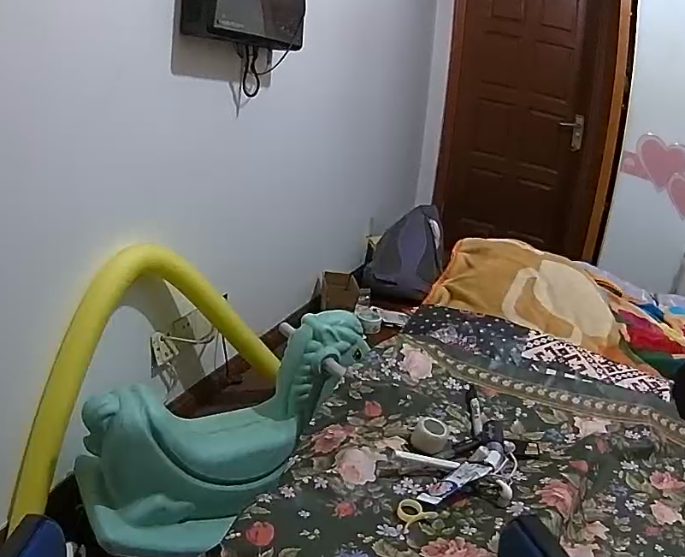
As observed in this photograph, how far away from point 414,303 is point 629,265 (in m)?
1.055

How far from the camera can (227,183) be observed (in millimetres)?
1300

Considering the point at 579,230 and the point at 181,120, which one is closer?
the point at 181,120

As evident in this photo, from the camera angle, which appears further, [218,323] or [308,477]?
[218,323]

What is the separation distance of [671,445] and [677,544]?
0.670ft

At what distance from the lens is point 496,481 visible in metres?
0.479

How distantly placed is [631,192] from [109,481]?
230.9 cm

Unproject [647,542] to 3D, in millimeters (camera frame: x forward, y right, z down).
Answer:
(450, 346, 264)

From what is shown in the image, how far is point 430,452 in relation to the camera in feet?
1.726

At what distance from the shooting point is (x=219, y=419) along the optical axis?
976 millimetres

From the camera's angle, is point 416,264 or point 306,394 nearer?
point 306,394

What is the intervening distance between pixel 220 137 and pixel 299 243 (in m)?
0.627

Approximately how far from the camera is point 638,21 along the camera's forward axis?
1.903 m

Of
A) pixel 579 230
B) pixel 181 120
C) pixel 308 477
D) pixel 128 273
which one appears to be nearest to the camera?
pixel 308 477

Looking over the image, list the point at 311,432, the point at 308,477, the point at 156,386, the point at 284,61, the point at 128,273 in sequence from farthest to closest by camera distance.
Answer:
the point at 284,61
the point at 156,386
the point at 128,273
the point at 311,432
the point at 308,477

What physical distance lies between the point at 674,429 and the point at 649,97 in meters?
1.933

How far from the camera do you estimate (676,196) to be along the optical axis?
6.682ft

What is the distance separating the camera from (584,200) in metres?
2.779

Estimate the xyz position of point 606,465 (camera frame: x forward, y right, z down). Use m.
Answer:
(0.576, 0.343, 0.220)

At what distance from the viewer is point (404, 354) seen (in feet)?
2.358

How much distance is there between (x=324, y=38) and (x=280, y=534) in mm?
1576

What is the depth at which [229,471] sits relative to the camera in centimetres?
89.9

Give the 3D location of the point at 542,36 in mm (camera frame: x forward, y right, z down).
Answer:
(2647, 1163, -1424)
